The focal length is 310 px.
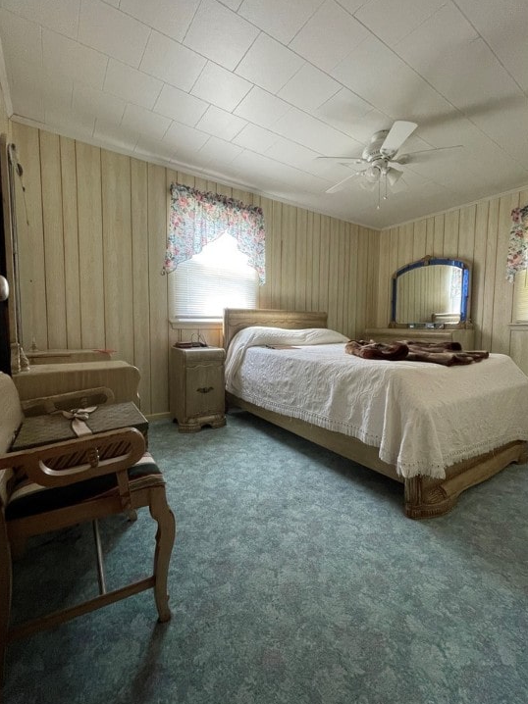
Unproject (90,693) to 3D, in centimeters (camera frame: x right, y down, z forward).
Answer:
(-45, 90, 81)

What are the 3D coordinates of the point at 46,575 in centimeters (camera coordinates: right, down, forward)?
(-84, 86, 120)

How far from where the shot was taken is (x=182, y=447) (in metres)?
2.43

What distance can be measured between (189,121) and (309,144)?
1005 mm

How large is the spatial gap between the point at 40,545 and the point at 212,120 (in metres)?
2.84

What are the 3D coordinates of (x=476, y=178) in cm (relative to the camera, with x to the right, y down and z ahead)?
(222, -181, 320)

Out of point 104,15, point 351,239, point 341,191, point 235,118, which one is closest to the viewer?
point 104,15

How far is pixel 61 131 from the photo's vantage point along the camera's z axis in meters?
2.45

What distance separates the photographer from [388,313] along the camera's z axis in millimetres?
4818

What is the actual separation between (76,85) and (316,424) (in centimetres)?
271

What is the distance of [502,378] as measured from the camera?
2.04 metres

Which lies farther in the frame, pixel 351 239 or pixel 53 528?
pixel 351 239

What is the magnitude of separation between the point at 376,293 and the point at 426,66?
3.40 metres

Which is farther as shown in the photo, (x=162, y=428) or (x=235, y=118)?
(x=162, y=428)

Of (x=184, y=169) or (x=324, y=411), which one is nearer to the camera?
(x=324, y=411)

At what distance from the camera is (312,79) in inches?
75.1

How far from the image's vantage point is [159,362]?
3087 millimetres

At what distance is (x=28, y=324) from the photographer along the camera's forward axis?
7.47ft

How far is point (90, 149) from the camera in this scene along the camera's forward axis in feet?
8.54

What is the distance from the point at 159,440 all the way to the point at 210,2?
271cm

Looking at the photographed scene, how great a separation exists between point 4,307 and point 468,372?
2656 millimetres

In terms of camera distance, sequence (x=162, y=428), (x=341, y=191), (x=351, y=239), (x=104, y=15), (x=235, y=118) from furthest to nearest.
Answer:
(x=351, y=239), (x=341, y=191), (x=162, y=428), (x=235, y=118), (x=104, y=15)

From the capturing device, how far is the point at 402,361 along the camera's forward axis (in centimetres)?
200
